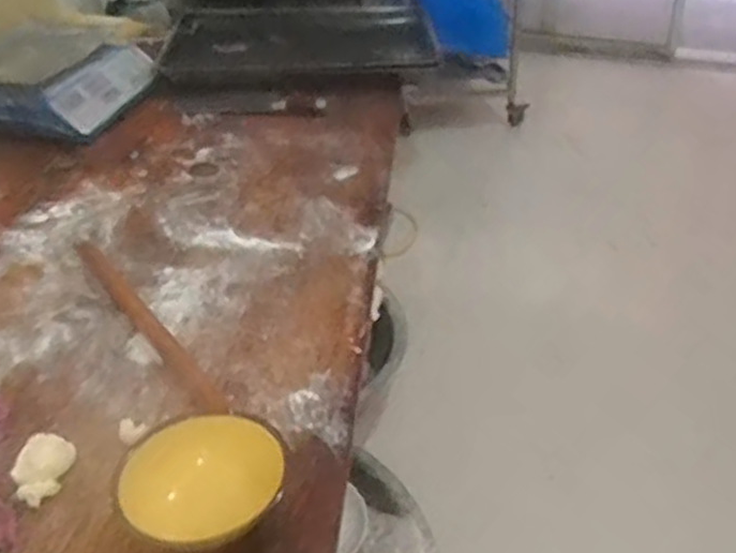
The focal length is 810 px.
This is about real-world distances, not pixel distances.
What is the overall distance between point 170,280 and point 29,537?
372mm

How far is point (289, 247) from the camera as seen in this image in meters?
1.10

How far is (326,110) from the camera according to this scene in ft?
4.51

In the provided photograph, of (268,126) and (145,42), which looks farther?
(145,42)

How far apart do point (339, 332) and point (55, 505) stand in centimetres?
34.2

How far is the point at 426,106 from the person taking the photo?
2.85m

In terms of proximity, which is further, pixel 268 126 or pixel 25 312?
pixel 268 126

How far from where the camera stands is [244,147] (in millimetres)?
1312

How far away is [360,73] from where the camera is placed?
4.835 feet

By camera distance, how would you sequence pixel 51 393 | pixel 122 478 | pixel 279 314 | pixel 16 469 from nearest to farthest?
pixel 122 478 < pixel 16 469 < pixel 51 393 < pixel 279 314

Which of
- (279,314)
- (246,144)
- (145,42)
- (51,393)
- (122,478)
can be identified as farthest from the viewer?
(145,42)

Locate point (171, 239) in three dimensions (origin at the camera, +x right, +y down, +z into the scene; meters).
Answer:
(-0.263, -0.052, 1.105)

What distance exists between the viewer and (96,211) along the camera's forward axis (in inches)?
45.30

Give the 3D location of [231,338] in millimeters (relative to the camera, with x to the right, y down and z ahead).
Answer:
(-155, 68, 941)

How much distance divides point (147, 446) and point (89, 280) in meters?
0.37

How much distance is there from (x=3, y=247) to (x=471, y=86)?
1.95m

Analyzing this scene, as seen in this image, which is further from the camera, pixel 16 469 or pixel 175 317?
pixel 175 317

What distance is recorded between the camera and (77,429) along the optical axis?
2.747 feet

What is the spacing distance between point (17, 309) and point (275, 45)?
2.930ft

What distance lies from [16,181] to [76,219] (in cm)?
18.1

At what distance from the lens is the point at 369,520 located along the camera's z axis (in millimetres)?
1372

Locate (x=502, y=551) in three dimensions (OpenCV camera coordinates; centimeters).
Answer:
(23.5, 47.3, 142.7)

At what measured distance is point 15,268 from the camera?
1.05 m
